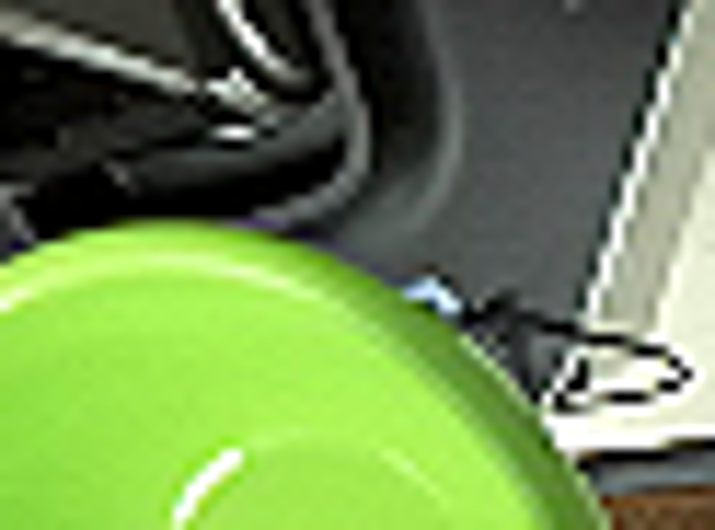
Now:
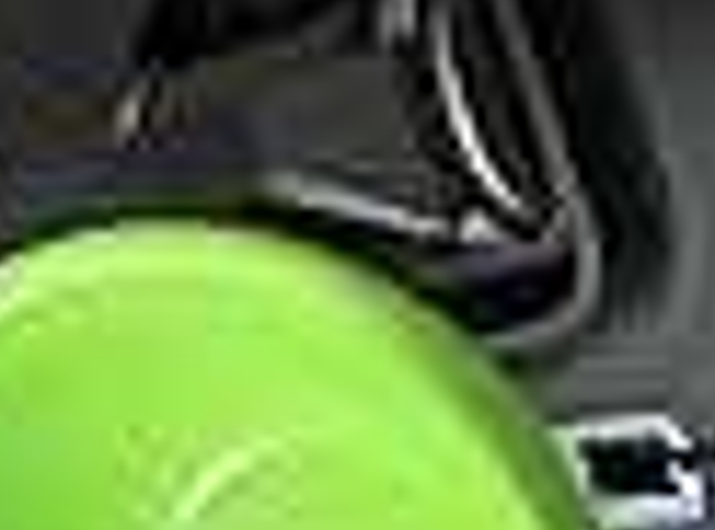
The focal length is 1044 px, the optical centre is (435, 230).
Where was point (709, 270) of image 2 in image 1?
[472, 136]
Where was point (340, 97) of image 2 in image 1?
out of view
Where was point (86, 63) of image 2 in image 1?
out of view
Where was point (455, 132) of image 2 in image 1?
out of view
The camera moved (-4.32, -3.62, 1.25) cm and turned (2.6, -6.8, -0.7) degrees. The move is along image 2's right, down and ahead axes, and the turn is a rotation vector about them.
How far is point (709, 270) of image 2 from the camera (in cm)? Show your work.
In image 1: (472, 136)
Lens distortion: small
Corrected for the turn = (472, 136) rotated by (-2.6, 6.8, 0.7) degrees = (598, 184)
Shift in x = 598 - 709 = -111 px
Pixels from centre = 598 - 435 = 163 px
Depth = (focal length * move right - pixels from centre * move ahead) / shift = (1044 * (-4.32) - 163 * 1.25) / (-111) = (-4510.08 - 203.75) / (-111) = -4713.83 / (-111) = 42.5 cm
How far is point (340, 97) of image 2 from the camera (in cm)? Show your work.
In image 1: out of view, so can't triangulate
Estimated depth ~ 35.4 cm
